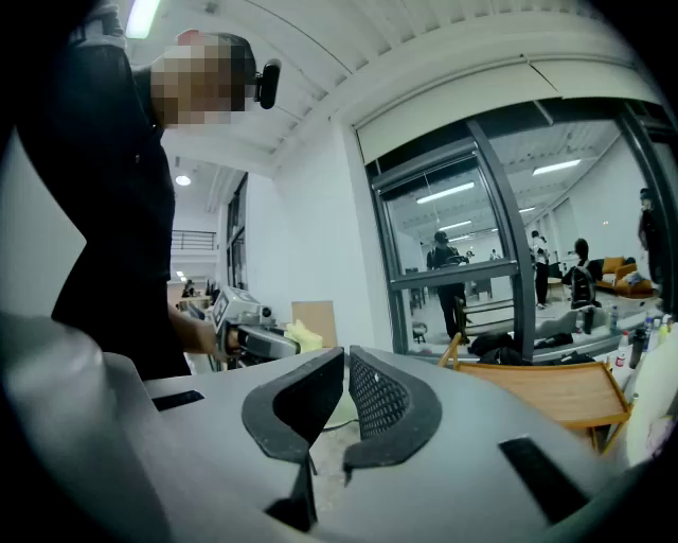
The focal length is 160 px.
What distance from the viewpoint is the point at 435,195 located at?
1.107 metres

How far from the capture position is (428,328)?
65.51 inches

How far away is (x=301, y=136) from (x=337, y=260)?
4.835 ft

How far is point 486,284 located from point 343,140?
5.921 feet

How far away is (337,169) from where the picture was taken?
45.15 inches

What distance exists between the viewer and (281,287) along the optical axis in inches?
68.06

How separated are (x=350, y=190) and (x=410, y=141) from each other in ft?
2.112

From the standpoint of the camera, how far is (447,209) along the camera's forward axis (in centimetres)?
107.2

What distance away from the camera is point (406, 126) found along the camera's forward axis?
95.9cm

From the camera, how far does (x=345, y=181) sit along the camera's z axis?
1.095 metres

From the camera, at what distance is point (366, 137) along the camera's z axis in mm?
1206

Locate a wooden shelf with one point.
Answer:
(551,393)

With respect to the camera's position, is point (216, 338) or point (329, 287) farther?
point (329, 287)

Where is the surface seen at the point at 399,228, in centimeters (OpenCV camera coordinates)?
(47.7, -36.3, 134.8)

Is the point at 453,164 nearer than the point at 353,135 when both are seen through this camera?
Yes

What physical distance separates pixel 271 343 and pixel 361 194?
119.2 cm

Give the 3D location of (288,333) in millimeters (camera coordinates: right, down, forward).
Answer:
(-75, 84, 196)

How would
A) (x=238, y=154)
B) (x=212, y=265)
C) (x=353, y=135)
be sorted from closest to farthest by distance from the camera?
(x=353, y=135)
(x=238, y=154)
(x=212, y=265)
